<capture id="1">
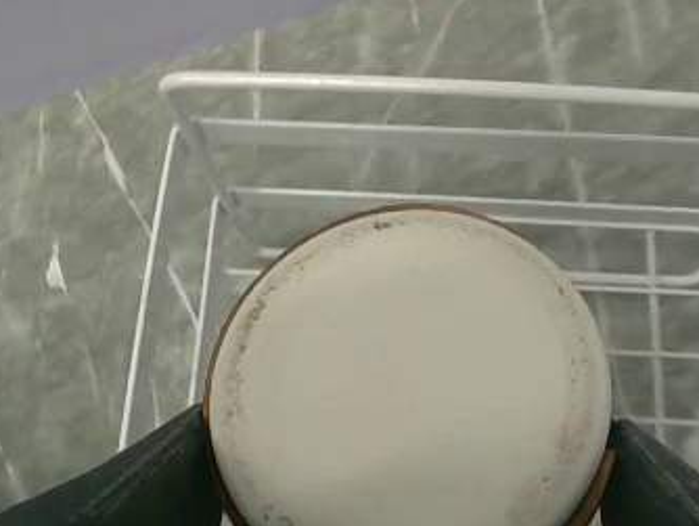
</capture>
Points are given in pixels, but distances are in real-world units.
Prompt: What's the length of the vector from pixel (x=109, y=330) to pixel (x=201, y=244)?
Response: 5.5 cm

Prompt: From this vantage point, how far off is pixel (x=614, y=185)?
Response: 37.5 cm

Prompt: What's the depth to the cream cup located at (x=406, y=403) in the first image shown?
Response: 12.9 cm

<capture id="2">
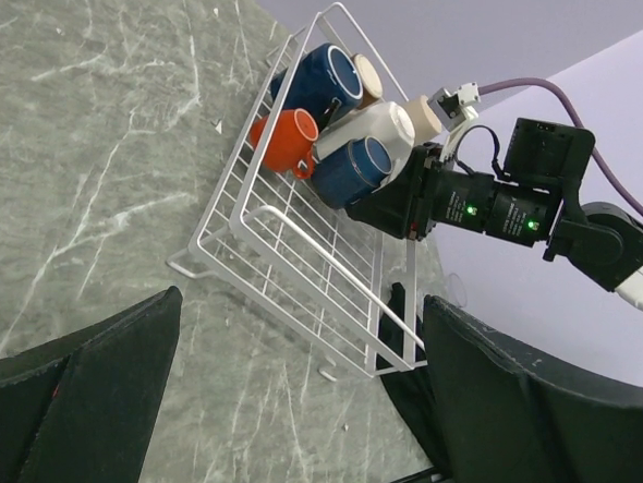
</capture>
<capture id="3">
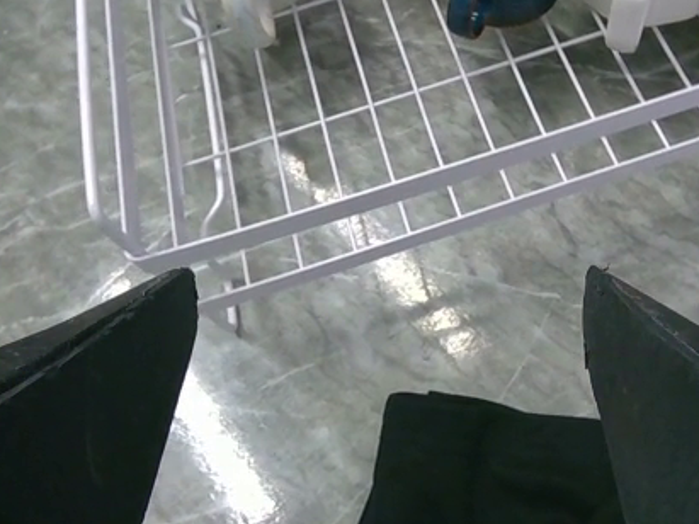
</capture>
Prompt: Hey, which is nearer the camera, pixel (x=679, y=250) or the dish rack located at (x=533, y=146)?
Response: the dish rack located at (x=533, y=146)

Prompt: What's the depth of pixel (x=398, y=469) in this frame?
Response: 30.2 cm

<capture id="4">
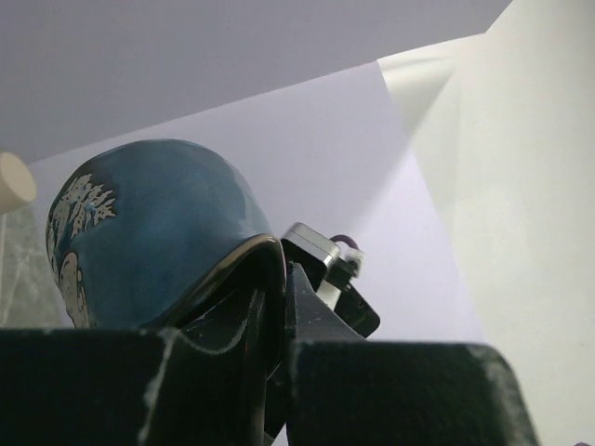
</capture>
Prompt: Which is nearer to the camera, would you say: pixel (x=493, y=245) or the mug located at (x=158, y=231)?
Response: the mug located at (x=158, y=231)

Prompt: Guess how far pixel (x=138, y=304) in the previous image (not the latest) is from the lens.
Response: 12.4 cm

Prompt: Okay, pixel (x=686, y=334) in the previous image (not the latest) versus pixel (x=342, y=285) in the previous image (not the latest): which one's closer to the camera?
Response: pixel (x=686, y=334) in the previous image (not the latest)

